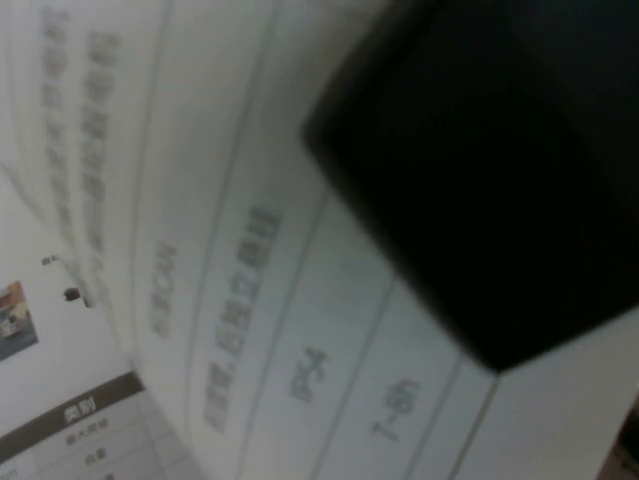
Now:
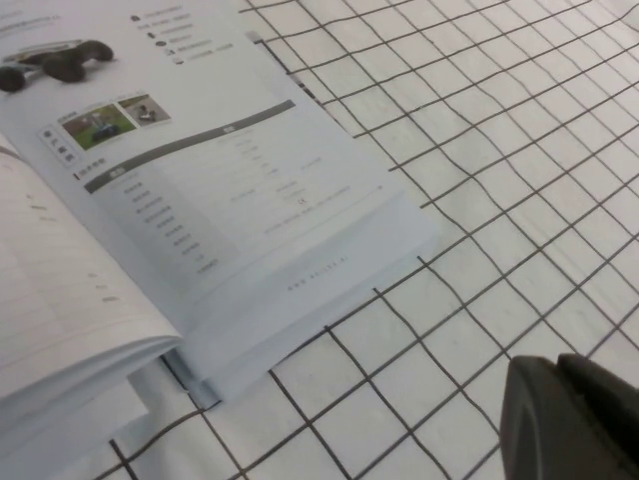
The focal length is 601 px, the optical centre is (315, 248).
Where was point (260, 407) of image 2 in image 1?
out of view
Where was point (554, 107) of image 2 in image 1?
out of view
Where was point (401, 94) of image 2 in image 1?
out of view
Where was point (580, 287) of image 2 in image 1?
out of view
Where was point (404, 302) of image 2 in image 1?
out of view
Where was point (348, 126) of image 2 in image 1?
out of view
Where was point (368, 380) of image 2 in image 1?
out of view
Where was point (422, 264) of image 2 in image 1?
out of view
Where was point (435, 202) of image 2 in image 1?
out of view
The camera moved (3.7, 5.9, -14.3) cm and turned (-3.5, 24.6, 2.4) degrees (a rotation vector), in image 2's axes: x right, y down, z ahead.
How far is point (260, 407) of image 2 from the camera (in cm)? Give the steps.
Same point in image 1: out of view, so can't triangulate
Depth by eye ~ 35.6 cm
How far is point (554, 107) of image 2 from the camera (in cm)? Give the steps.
Same point in image 1: out of view, so can't triangulate
Depth by eye ~ 59.9 cm
